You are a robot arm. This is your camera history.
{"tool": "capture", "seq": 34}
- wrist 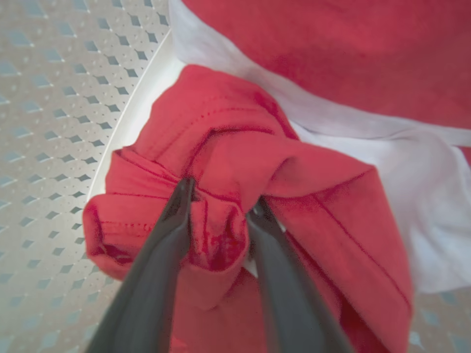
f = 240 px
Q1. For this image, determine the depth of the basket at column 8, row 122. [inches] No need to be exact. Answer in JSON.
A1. {"value_in": 4}

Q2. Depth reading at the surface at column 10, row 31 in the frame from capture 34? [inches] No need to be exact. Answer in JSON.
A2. {"value_in": 3}

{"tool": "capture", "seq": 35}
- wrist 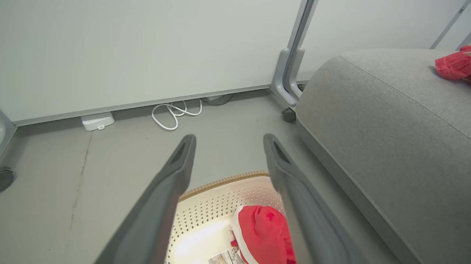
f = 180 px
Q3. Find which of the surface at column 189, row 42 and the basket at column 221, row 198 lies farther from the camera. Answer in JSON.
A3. {"value": "surface at column 189, row 42"}

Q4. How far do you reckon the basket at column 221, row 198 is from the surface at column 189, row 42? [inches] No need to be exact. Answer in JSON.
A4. {"value_in": 18}

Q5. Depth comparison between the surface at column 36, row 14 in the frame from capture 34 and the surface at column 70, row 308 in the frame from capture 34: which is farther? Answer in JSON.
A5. {"value": "surface at column 70, row 308 in the frame from capture 34"}

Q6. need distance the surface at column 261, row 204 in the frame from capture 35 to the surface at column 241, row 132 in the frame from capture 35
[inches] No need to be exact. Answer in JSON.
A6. {"value_in": 12}

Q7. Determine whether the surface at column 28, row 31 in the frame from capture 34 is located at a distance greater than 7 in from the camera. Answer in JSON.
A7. {"value": false}

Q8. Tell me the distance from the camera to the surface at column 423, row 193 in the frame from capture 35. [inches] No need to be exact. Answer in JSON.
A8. {"value_in": 12}

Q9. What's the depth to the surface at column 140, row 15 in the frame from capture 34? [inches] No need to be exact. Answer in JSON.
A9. {"value_in": 5}

